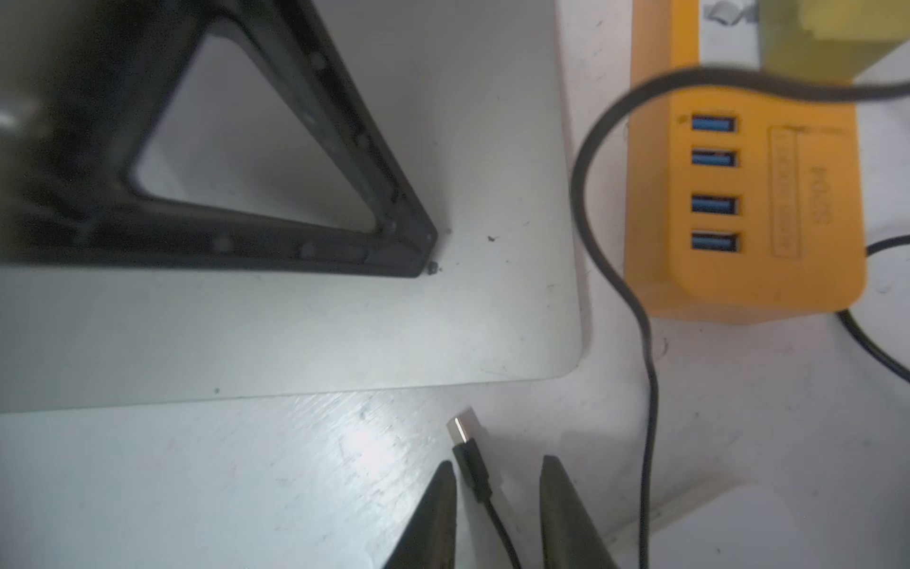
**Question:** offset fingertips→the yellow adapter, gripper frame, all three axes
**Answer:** right by 7.3 centimeters, up by 7.1 centimeters, forward by 2.4 centimeters

